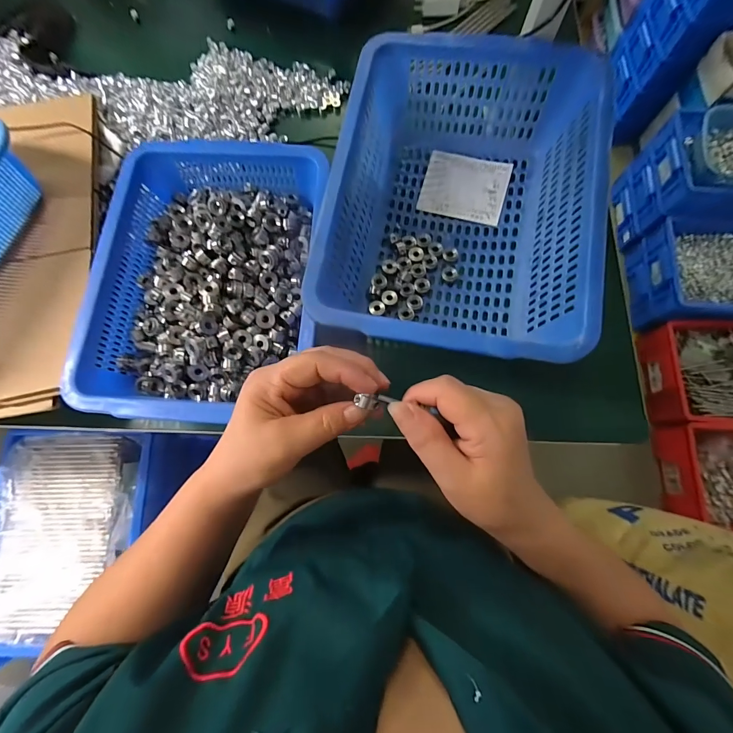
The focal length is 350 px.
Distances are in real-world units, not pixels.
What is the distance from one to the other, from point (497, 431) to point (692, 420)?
4.106 feet

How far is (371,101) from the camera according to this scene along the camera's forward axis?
1.353ft

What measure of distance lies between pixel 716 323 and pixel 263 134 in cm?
144.7

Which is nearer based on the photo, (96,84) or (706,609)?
(96,84)

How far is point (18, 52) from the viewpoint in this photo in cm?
52.8

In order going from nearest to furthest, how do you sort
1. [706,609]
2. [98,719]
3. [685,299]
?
[98,719] < [706,609] < [685,299]

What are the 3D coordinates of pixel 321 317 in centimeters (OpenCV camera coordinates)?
(-4.3, -4.6, 33.5)

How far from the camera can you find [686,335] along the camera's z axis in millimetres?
1174

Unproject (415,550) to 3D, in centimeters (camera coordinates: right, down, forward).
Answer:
(3.5, 13.2, 25.2)

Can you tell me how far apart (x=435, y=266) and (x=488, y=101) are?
210 mm

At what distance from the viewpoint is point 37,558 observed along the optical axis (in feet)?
2.280

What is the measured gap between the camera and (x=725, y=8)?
110.1 centimetres

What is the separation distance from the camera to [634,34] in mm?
1318

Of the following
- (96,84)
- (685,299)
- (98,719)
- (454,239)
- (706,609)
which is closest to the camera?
(98,719)

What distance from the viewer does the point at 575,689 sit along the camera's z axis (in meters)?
0.169

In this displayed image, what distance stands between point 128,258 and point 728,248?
1.703 metres

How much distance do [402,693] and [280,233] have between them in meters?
0.407

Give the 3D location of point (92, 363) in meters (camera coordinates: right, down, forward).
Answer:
(-0.269, -0.003, 0.346)

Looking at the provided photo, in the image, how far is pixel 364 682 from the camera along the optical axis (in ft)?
0.503

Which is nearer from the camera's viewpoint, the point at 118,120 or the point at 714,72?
the point at 118,120

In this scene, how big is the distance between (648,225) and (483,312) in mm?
1236

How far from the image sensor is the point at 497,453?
8.15 inches

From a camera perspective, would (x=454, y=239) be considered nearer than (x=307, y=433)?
No
